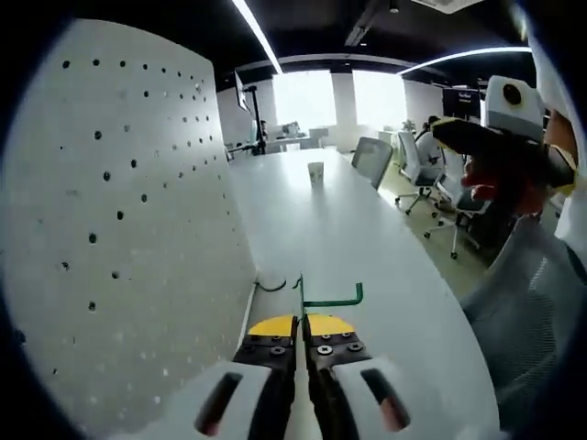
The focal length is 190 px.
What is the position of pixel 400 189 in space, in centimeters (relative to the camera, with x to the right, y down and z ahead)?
(158.8, -53.5, 265.0)

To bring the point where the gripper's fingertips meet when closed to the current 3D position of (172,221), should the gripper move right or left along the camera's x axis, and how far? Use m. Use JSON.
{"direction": "left", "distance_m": 0.100}

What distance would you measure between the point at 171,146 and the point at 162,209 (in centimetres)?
5.6

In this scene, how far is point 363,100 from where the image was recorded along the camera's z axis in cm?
429.7

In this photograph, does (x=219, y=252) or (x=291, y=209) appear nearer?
(x=219, y=252)

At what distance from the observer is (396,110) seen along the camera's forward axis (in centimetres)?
436.8

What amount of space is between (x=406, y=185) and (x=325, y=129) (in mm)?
1630

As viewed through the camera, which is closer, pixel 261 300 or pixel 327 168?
pixel 261 300

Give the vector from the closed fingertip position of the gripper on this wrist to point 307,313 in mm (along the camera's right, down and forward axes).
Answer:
(19, 87, 154)

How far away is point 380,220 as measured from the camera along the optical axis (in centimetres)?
48.8

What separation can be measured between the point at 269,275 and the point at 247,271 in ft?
0.200

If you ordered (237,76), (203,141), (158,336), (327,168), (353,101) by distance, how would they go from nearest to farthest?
(158,336) → (203,141) → (327,168) → (237,76) → (353,101)

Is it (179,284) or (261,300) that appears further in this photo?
(261,300)

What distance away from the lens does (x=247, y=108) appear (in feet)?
5.905

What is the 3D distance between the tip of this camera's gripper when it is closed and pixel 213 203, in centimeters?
14.9

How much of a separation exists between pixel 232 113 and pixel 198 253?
5051 millimetres

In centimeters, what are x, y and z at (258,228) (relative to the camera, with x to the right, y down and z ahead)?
(-10.6, 1.2, 52.6)

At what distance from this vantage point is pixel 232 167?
1421mm

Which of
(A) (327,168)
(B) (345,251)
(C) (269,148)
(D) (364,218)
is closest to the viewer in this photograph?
(B) (345,251)

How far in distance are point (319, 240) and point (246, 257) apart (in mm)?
189

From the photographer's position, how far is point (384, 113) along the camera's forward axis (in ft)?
14.536

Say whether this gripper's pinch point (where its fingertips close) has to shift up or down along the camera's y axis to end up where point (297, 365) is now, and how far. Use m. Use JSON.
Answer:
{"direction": "down", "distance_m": 0.131}

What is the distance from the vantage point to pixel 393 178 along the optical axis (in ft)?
10.266

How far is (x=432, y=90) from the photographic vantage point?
3.920 meters

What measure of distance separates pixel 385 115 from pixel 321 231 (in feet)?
18.385

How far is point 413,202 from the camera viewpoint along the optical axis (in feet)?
6.690

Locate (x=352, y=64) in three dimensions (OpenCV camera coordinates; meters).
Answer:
(1.510, -4.320, 3.769)
